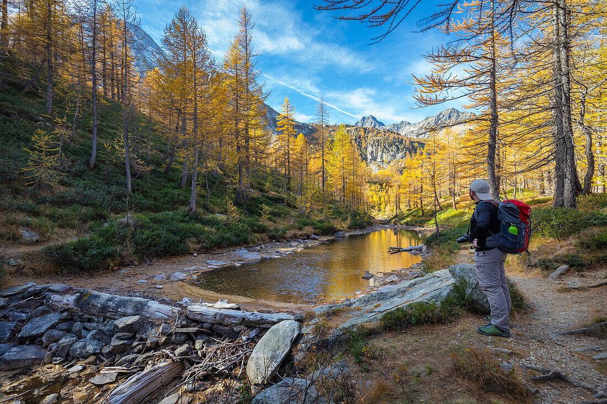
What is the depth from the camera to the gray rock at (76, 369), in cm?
428.5
